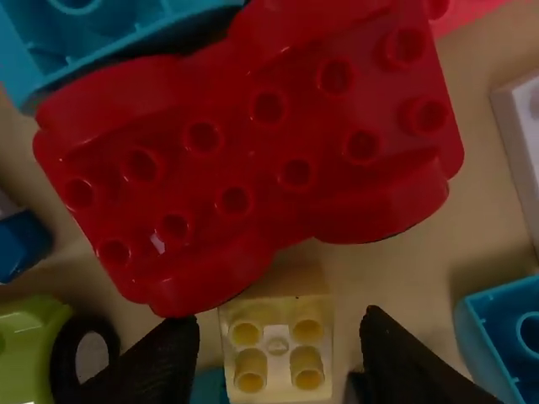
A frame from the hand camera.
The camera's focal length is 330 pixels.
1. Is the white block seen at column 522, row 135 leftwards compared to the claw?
no
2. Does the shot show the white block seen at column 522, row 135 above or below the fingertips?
above
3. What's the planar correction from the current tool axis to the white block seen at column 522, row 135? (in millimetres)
70 mm right, 50 mm up
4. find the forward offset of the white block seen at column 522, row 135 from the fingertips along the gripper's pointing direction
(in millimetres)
22 mm
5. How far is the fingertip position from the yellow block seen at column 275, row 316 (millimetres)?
6 mm
